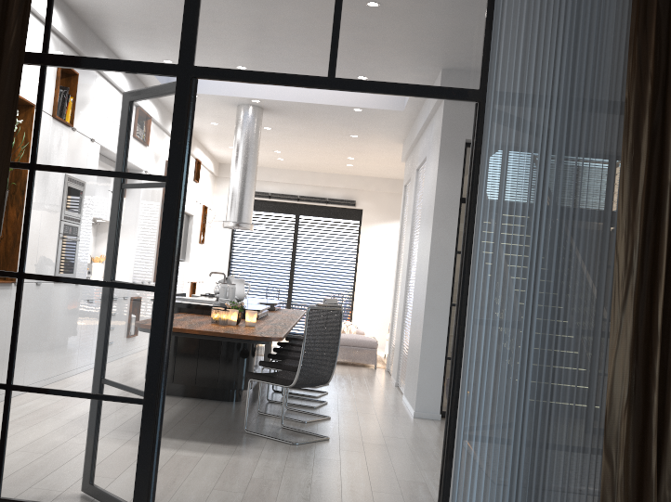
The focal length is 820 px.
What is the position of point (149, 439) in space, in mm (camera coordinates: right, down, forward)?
(-855, 866, 3733)

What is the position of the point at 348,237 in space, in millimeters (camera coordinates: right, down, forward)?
(267, -282, 16730)

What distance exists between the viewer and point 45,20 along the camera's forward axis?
12.5 ft

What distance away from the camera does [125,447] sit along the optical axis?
147 inches

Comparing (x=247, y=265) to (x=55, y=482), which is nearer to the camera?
(x=55, y=482)

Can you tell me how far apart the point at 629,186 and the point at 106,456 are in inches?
101

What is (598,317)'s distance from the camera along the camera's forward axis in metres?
3.52

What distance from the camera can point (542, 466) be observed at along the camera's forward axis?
11.4 ft

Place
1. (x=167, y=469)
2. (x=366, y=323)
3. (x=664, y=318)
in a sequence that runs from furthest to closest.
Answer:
(x=366, y=323) → (x=167, y=469) → (x=664, y=318)

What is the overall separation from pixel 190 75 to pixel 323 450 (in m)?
3.14

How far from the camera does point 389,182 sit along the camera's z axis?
1633 centimetres

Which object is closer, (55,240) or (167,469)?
(55,240)

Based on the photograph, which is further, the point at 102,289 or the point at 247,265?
the point at 247,265

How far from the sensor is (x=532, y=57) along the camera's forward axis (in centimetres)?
355

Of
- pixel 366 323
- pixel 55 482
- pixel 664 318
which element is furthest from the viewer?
pixel 366 323

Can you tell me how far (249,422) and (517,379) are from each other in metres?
3.62

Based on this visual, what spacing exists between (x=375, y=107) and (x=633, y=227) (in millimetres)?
6864

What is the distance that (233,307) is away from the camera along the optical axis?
6.53 metres

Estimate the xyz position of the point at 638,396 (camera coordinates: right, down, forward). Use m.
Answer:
(1.22, 0.59, 3.41)

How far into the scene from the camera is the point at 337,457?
225 inches

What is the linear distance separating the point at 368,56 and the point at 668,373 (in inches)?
73.9

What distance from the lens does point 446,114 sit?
26.3 feet

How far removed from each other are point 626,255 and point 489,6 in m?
1.30
